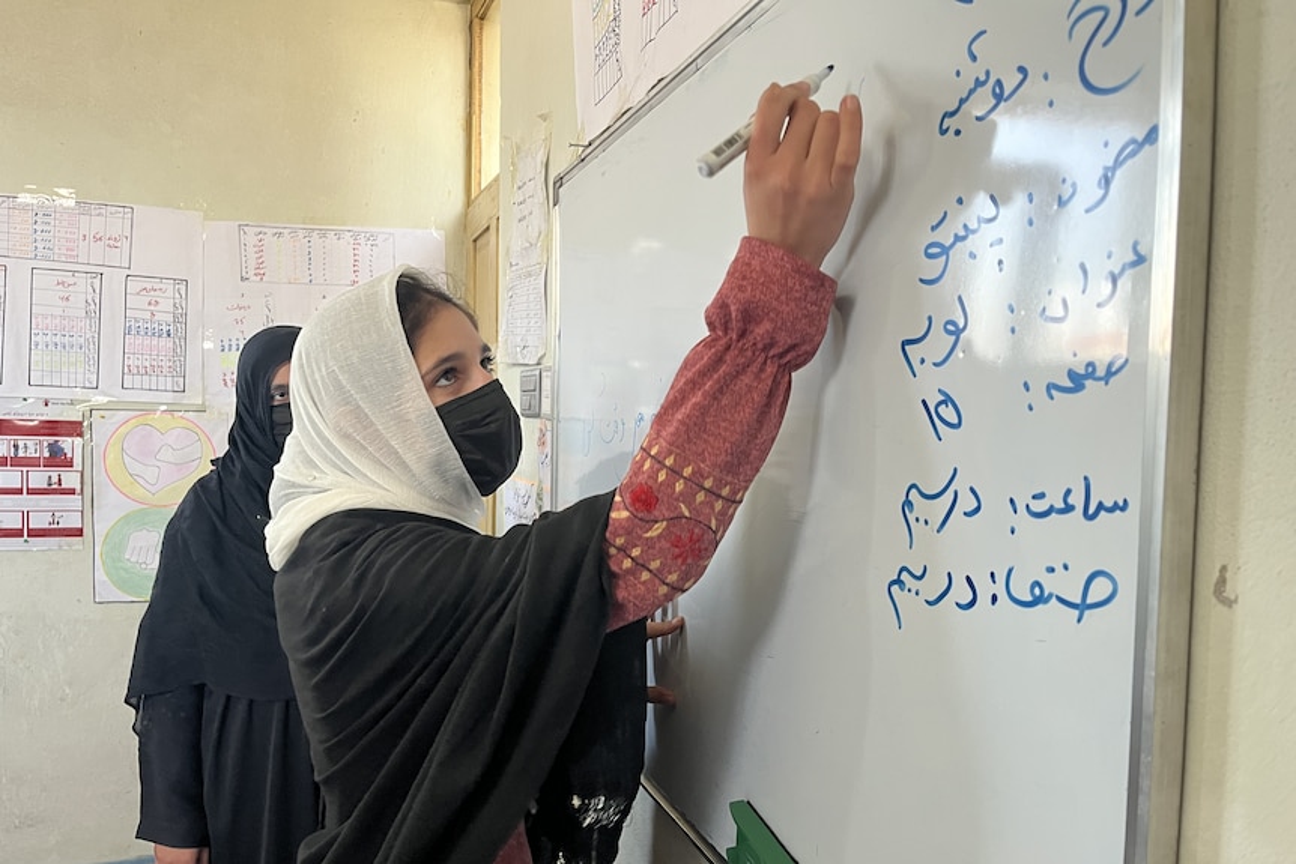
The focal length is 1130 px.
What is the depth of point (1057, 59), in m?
0.756
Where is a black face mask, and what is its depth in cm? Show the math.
Pixel: (484, 435)
Edge pixels: (474, 391), (496, 489)
Apparent size = √((496 - 474)² + (489 - 391)²) = 100 px
Physical size ≈ 10.6 cm
Distance from the camera = focal length · physical size / apparent size = 1130 · 10.6 / 100 = 119.8 cm
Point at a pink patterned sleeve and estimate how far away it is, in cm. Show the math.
Pixel: (714, 427)
Edge pixels: (615, 628), (796, 259)
Apparent size = √((796 - 615)² + (628 - 259)²) = 411 px
Physical size ≈ 34.2 cm
Distance from the camera = focal length · physical size / apparent size = 1130 · 34.2 / 411 = 94.0 cm
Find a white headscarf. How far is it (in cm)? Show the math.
Pixel: (363, 424)
Edge pixels: (363, 286), (363, 505)
Apparent size = 505 - 286 = 219 px
Physical size ≈ 22.9 cm
Distance from the camera = focal length · physical size / apparent size = 1130 · 22.9 / 219 = 118.2 cm
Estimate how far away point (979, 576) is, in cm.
81.7
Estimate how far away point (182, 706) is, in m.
1.738
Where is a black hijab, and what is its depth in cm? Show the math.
Pixel: (223, 558)
Edge pixels: (199, 681), (268, 329)
Apparent size = √((268 - 199)² + (681 - 329)²) = 359 px
Physical size ≈ 56.3 cm
Distance from the camera = focal length · physical size / apparent size = 1130 · 56.3 / 359 = 177.2 cm
